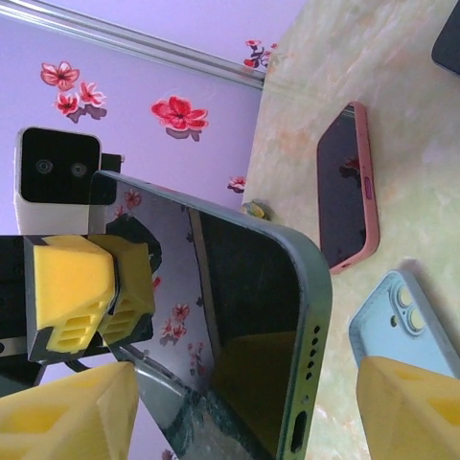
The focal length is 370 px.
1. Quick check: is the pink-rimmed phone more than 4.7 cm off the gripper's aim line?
yes
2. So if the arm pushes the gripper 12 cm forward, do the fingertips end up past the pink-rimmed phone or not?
no
